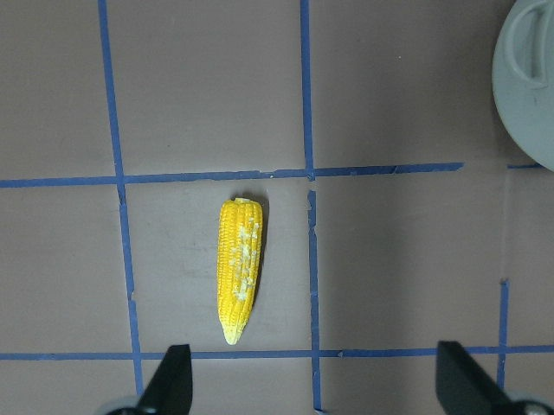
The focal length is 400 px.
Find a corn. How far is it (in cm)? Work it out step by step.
Pixel: (239, 245)
Opposite edges: (233, 343), (242, 198)
Size in pixels = √((242 − 233)² + (343 − 198)²) = 145 px
Actual size ≈ 18.1 cm
Depth = focal length × actual size / size in pixels = 400 × 18.1 / 145 = 49.9 cm
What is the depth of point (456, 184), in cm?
48.2
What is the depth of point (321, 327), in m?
0.519
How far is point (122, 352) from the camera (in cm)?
53.7
